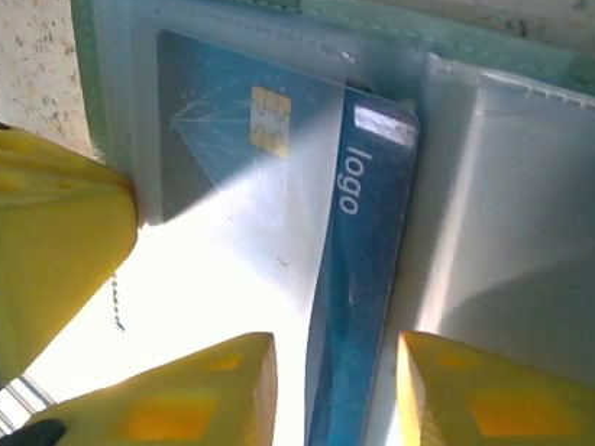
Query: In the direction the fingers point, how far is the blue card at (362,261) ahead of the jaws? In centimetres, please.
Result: 0.9
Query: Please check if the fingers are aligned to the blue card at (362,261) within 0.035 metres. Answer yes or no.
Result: Yes.
